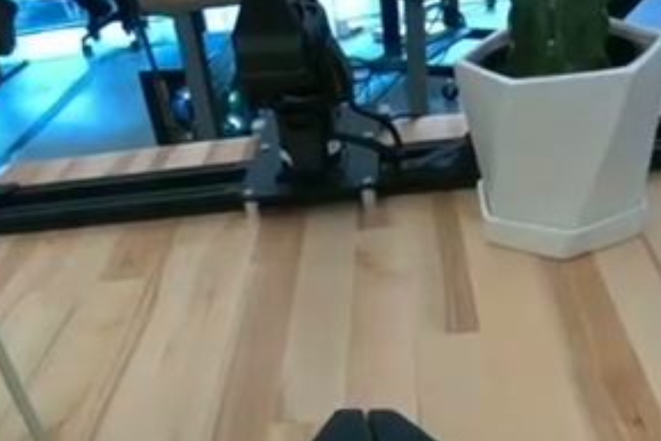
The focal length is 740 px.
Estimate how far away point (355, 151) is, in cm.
72.2
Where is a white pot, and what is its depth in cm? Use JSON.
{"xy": [563, 129], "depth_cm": 50.9}
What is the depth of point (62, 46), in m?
4.648
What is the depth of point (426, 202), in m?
0.684
